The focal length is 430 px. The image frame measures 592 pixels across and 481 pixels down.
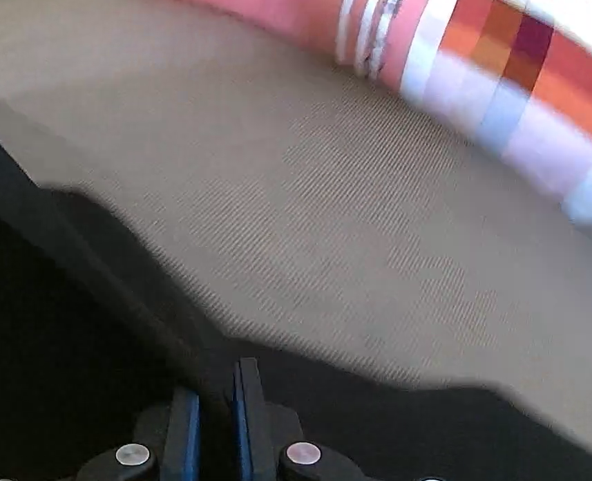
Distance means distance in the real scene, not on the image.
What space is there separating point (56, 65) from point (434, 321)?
41.7cm

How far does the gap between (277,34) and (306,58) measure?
2.09 inches

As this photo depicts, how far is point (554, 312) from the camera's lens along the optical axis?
30.3 cm

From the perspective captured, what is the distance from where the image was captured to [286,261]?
0.916ft

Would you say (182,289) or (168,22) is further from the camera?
(168,22)

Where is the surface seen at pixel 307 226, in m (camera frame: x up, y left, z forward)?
(0.010, -0.008, 0.298)

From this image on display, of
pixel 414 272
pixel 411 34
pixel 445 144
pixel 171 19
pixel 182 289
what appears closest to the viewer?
pixel 182 289

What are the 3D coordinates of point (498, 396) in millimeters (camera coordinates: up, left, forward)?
(-101, -142, 253)

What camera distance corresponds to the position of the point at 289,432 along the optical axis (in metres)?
0.086

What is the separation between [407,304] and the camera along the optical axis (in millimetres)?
279

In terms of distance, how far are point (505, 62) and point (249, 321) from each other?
0.965ft

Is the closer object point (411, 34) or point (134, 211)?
point (134, 211)

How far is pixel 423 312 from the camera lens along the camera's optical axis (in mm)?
278

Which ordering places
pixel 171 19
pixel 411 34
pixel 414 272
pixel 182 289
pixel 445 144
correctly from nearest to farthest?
pixel 182 289
pixel 414 272
pixel 411 34
pixel 445 144
pixel 171 19

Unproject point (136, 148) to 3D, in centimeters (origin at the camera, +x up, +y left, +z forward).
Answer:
(7.3, 12.3, 31.1)

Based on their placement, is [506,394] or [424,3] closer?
[506,394]

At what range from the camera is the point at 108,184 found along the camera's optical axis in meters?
0.288

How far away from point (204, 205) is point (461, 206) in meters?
0.209

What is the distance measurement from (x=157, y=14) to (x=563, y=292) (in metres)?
0.512

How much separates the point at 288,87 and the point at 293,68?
0.114 ft

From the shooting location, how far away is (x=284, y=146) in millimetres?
339

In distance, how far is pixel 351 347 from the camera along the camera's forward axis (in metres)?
0.254

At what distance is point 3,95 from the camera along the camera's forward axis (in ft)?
1.067
